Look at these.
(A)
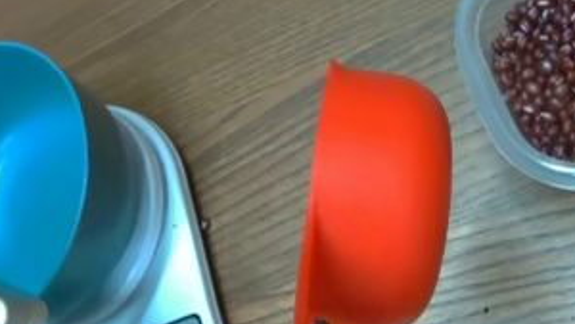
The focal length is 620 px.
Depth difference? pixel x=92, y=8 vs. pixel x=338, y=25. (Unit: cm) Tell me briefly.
By about 9.6 centimeters.
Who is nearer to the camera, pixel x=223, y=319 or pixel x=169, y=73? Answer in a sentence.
Pixel x=223, y=319 is closest.
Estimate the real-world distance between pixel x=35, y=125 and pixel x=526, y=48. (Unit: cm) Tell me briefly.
Around 29.7 centimeters.
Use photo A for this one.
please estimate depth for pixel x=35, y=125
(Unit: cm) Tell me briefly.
40.4 centimeters or so.
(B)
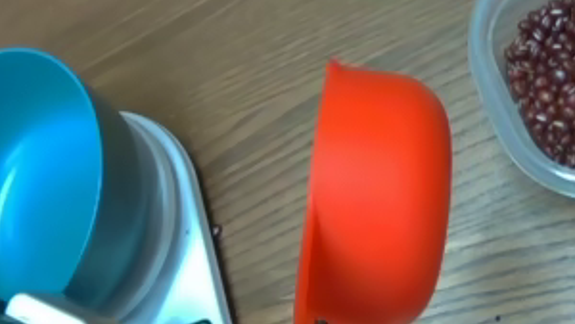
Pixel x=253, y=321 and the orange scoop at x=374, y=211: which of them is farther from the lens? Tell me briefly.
Probably pixel x=253, y=321.
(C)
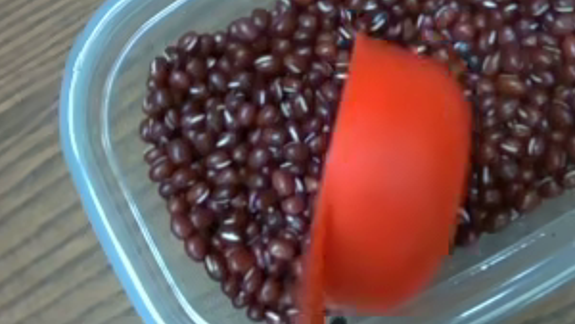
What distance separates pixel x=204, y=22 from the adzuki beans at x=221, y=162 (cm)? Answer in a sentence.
I'd say 4.0 centimeters.
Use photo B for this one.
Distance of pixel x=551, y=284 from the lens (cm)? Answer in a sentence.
The depth is 30.2 centimeters.
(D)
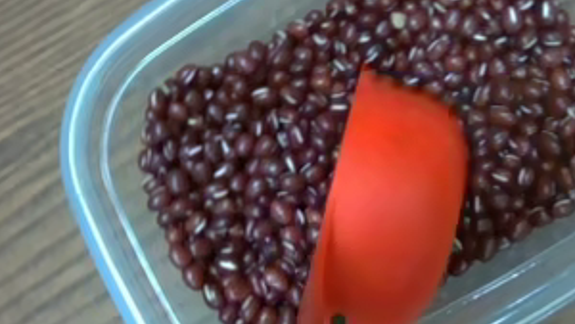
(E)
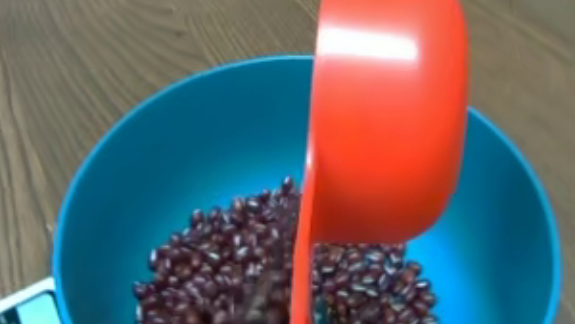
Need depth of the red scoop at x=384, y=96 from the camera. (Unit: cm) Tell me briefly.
10.8 centimeters or so.
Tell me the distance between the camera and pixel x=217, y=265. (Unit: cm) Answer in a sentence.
Pixel x=217, y=265 sits about 26.2 centimeters away.
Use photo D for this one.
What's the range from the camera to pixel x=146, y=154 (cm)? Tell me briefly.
Roughly 18.5 centimeters.
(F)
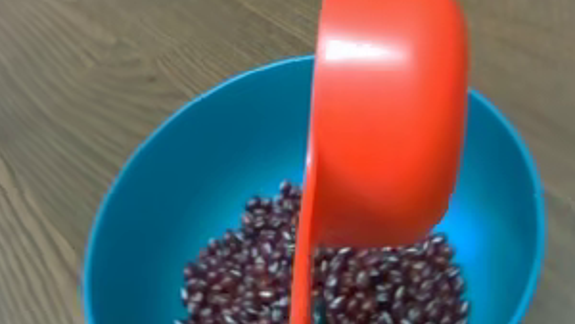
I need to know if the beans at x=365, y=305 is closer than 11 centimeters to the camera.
no
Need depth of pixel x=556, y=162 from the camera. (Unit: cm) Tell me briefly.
Maybe 33.8 centimeters.
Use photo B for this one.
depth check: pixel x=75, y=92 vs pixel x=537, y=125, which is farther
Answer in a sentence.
Pixel x=75, y=92 is the more distant one.
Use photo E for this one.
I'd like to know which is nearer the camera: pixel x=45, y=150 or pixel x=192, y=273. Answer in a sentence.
Pixel x=192, y=273 is the nearer one.
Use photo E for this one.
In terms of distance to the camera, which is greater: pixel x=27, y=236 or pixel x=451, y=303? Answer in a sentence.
Pixel x=27, y=236 is further away.
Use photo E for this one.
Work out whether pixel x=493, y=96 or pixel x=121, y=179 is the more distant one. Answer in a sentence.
Pixel x=493, y=96 is further away.
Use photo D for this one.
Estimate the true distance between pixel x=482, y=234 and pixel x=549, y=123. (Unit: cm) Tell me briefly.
Roughly 3.8 centimeters in a straight line.
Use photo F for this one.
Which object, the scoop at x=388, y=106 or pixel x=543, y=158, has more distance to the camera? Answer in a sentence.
Pixel x=543, y=158 is further away.
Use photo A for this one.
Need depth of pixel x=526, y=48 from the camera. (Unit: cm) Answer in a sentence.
It's 28.9 centimeters away.
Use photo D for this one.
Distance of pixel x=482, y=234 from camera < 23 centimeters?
yes
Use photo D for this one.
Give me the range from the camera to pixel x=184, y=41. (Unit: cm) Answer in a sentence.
The depth is 17.4 centimeters.
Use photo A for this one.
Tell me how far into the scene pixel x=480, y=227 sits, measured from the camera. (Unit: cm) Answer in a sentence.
I'd say 32.1 centimeters.
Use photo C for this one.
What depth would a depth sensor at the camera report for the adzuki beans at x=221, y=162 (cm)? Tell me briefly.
Depth: 18.1 centimeters.
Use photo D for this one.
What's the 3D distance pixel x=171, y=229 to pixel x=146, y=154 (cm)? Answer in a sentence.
The distance is about 2.3 centimeters.
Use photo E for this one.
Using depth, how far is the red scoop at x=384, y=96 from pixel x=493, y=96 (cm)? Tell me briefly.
Roughly 33.0 centimeters.
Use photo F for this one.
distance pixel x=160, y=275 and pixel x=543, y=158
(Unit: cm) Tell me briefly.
About 21.7 centimeters.
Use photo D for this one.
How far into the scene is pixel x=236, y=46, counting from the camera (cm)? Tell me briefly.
Roughly 18.9 centimeters from the viewpoint.
